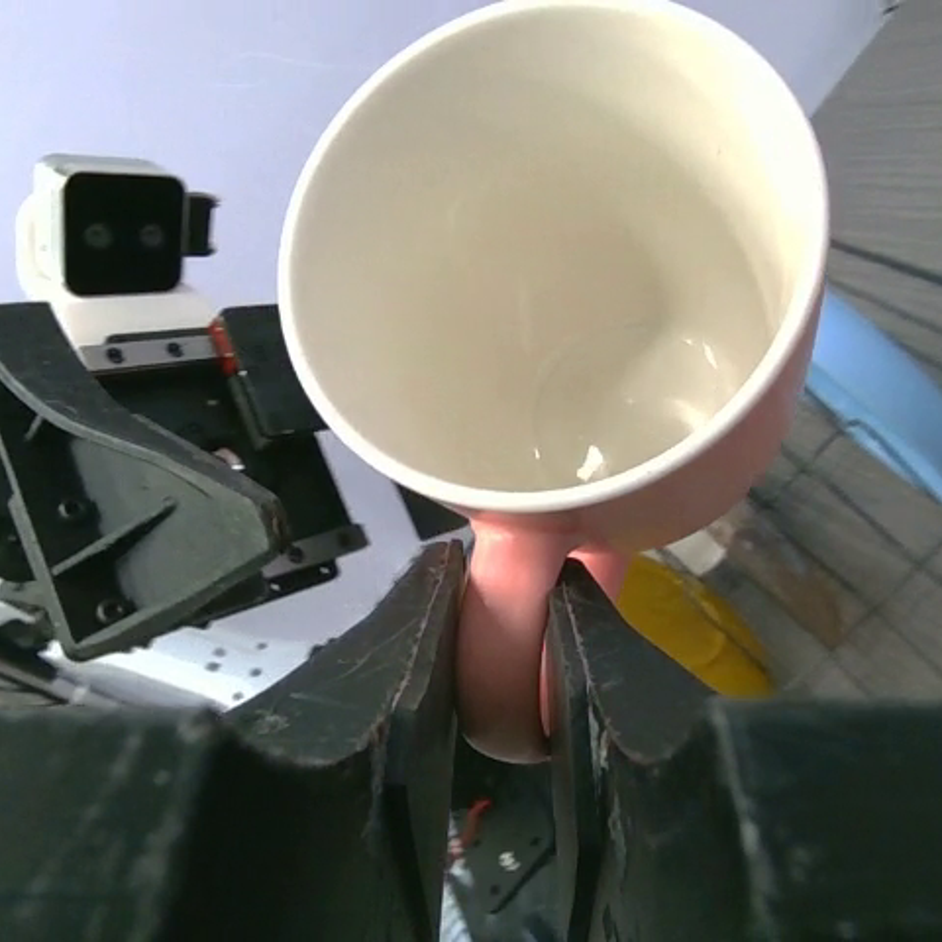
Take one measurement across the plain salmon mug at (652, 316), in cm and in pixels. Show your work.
Physical size ≈ 6.8 cm
Opposite edges: (357, 455), (826, 236)
Apparent size = √((826 - 357)² + (455 - 236)²) = 518 px
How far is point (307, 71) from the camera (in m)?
0.681
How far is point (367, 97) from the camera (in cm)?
13.5
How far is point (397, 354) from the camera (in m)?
0.153
